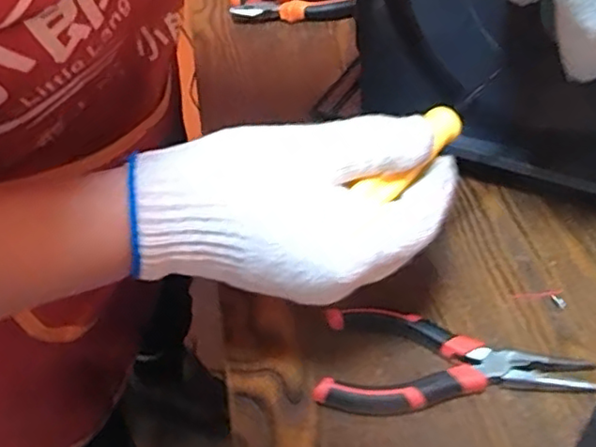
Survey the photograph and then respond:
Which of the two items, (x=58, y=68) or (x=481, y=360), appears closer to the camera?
(x=58, y=68)

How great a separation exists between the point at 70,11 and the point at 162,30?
0.317 ft

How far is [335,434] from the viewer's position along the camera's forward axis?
33.9 cm

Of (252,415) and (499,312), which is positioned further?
(499,312)

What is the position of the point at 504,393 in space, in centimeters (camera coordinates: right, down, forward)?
(11.7, 9.6, 34.3)

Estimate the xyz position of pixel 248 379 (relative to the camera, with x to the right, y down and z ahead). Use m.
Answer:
(-0.029, 0.093, 0.366)

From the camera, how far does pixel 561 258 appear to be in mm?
408

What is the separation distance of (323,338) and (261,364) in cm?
4.2

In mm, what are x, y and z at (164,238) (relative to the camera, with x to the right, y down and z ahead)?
(-57, 6, 266)

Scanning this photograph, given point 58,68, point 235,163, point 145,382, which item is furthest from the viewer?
point 145,382

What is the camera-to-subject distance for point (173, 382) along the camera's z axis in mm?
1021

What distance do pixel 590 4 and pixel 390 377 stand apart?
0.224 meters

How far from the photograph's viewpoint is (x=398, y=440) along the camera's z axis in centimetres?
33.4

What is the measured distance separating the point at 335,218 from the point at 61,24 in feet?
0.506

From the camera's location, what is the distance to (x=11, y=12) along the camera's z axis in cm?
24.4

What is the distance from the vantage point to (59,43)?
29.4cm

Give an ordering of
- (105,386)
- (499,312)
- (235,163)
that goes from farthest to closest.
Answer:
(105,386)
(499,312)
(235,163)

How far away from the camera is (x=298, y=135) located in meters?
0.281

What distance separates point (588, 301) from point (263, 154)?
239 mm

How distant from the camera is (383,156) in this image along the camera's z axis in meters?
0.281

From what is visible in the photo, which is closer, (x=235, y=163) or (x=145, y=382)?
(x=235, y=163)

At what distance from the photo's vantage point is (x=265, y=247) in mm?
267

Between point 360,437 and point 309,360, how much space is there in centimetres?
5.7
